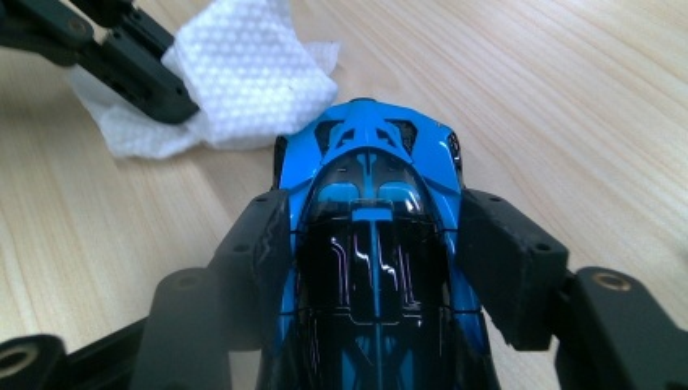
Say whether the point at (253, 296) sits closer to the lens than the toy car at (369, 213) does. yes
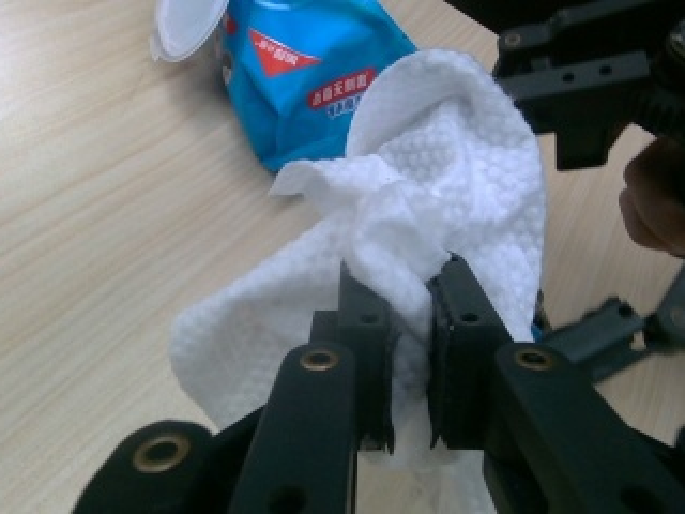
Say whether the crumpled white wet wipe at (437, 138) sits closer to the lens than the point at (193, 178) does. yes
